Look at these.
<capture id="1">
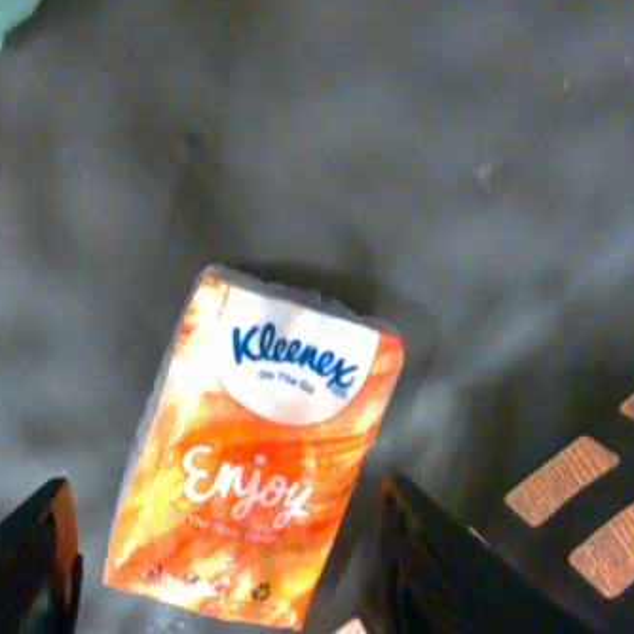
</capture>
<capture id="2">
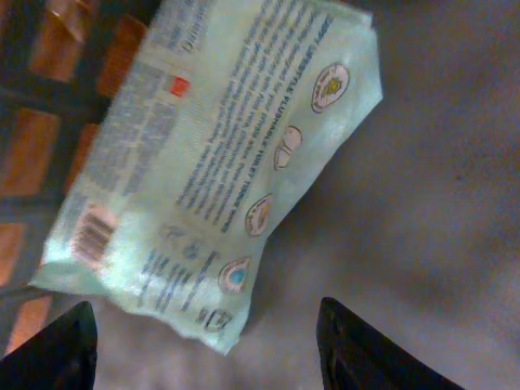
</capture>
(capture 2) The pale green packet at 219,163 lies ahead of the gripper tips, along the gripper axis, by 2 cm.
